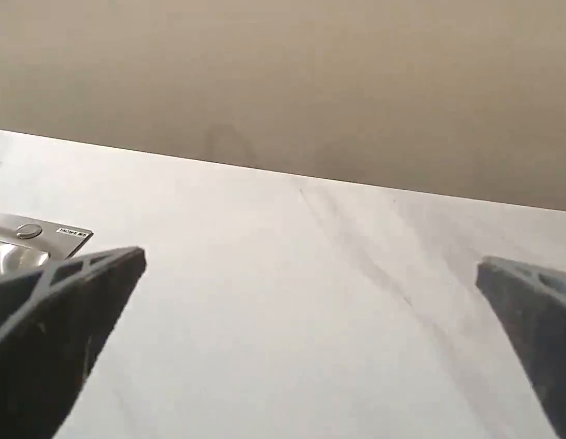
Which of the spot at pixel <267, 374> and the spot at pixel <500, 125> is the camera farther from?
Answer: The spot at pixel <500, 125>.
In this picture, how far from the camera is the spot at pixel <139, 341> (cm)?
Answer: 60.1 centimeters.
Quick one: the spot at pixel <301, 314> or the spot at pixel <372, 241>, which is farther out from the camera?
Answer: The spot at pixel <372, 241>.
